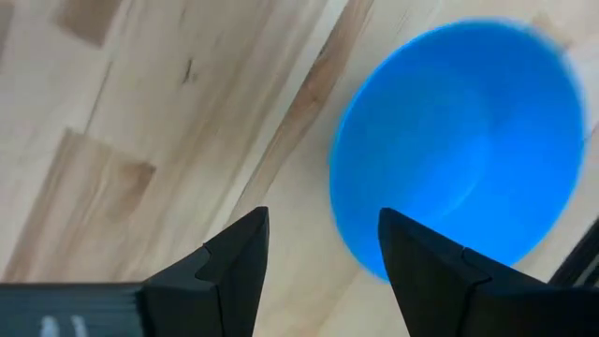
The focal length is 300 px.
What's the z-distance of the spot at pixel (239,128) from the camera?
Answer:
0.161 meters
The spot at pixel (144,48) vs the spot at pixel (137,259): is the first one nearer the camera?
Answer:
Yes
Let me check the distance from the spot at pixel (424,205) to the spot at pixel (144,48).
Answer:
0.175 meters
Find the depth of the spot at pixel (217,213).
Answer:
0.169 meters
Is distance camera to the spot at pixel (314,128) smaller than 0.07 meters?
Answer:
No
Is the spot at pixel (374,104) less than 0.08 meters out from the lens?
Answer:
No
